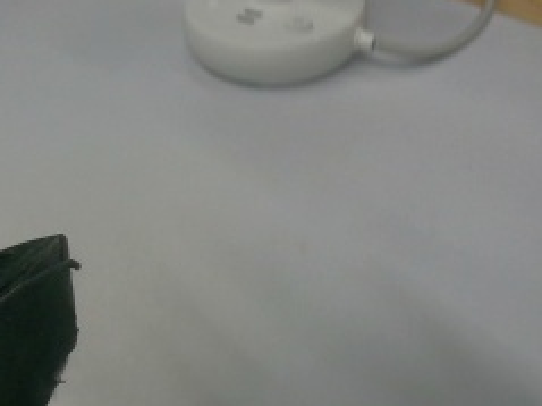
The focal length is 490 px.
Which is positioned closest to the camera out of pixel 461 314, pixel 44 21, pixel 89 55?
pixel 461 314

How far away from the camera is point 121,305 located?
0.204 m

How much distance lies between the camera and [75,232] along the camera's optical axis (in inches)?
9.09

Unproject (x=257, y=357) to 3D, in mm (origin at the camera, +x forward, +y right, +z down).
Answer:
(186, -5, 59)

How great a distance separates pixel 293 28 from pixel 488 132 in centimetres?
12.3

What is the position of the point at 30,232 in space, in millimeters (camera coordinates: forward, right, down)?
(232, -114, 14)

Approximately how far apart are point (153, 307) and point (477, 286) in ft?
0.443

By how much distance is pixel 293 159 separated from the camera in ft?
0.852

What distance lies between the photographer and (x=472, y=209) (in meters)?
0.233

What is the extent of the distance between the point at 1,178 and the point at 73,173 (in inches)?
1.53

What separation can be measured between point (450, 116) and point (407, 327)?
0.452 ft

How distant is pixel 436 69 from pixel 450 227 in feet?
0.422

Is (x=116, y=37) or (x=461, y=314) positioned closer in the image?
(x=461, y=314)

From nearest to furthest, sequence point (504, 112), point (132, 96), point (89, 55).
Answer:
point (504, 112)
point (132, 96)
point (89, 55)

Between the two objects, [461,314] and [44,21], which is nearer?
[461,314]

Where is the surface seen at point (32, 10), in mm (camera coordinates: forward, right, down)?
(384, -185, -149)

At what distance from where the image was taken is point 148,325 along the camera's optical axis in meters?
0.197

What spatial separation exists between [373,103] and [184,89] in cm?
11.4

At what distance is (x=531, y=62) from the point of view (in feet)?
1.026

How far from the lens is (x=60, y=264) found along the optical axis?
0.261 ft

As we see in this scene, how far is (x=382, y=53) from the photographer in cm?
32.5

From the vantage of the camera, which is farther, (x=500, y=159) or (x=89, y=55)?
(x=89, y=55)

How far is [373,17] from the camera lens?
1.168ft
